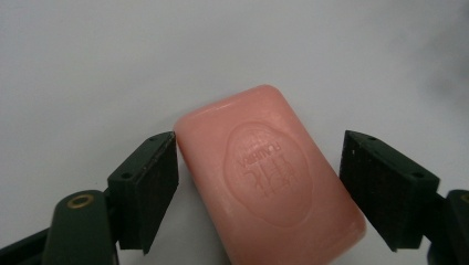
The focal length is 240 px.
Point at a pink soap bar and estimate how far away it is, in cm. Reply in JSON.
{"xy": [285, 213], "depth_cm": 8.7}
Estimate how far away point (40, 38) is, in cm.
14.4
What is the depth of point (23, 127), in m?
0.122
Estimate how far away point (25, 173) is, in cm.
11.3
